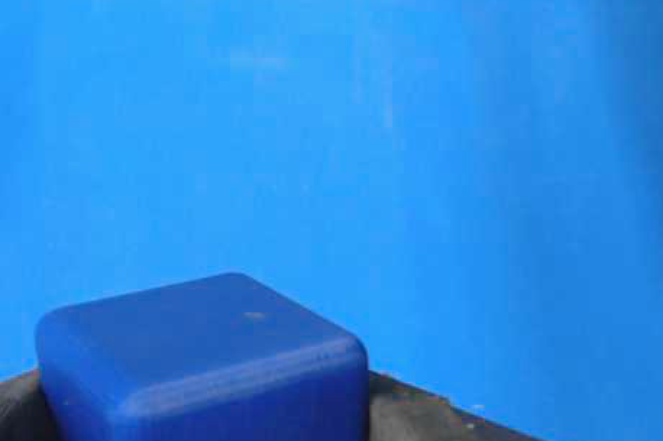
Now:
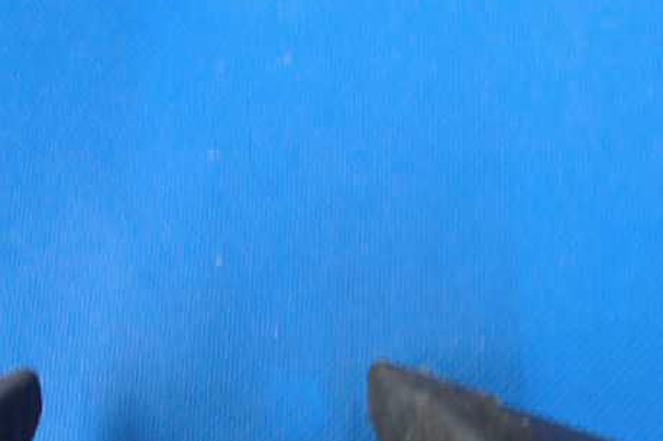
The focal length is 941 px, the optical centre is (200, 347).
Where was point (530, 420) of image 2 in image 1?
on the gripper
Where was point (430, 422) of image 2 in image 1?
on the gripper
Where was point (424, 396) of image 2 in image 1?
on the gripper
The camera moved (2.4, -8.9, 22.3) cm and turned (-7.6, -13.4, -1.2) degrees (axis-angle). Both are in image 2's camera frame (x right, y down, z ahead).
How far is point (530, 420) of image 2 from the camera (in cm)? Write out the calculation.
Same point in image 1: it moves with the camera, so can't triangulate
Depth by eye ≈ 11.7 cm
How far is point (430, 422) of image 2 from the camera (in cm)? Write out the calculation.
Same point in image 1: it moves with the camera, so can't triangulate
Depth by eye ≈ 12.2 cm
